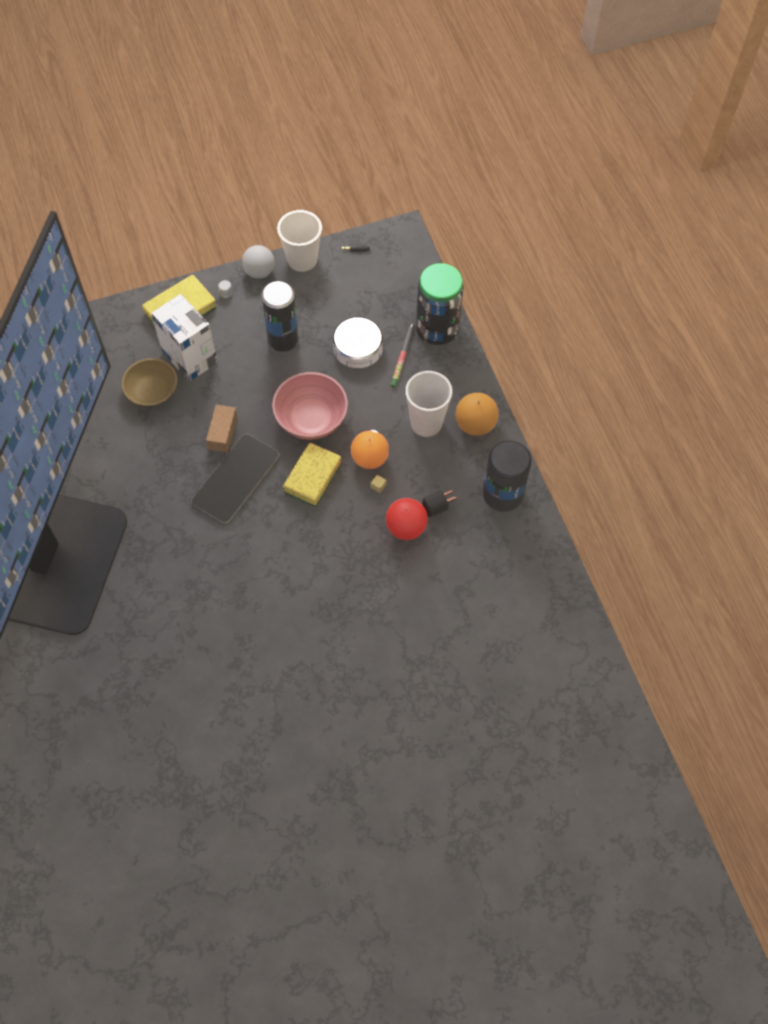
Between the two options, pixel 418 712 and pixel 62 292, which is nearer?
pixel 62 292

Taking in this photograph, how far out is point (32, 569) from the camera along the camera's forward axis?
1.901 meters

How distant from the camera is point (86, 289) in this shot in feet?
9.693

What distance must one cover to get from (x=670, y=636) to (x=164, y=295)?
1252 mm

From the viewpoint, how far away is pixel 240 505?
6.446ft

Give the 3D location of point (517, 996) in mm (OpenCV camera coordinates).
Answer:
(180, 652, 1652)

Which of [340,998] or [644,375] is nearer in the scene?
[340,998]

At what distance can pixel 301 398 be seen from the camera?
205.4 cm

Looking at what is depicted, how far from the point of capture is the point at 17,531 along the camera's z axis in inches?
68.09

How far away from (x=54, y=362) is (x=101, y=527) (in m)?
0.319

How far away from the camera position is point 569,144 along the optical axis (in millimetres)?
3166

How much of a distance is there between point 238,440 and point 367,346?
270 millimetres

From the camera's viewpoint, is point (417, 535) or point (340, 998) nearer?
point (340, 998)

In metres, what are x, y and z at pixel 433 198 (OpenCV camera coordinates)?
(0.124, -0.787, 3.084)

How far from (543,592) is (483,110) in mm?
1756

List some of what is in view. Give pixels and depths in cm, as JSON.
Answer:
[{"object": "can", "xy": [280, 316], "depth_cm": 200.6}, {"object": "cup", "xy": [300, 239], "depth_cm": 218.0}]

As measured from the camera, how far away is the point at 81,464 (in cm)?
200.5

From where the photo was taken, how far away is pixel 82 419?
1885 mm
